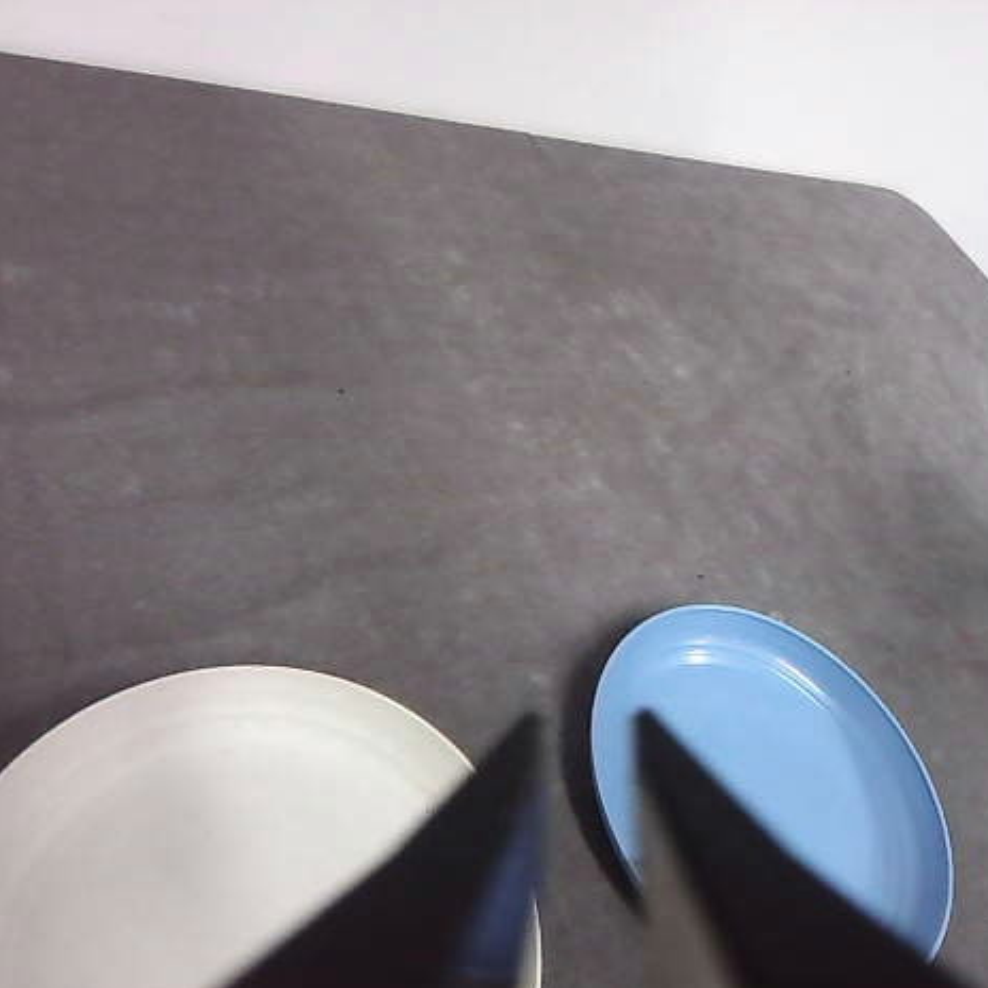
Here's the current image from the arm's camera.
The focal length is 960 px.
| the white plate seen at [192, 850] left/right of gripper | left |
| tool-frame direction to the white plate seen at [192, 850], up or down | down |
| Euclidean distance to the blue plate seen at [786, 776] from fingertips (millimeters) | 400 |
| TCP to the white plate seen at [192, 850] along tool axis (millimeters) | 182 |
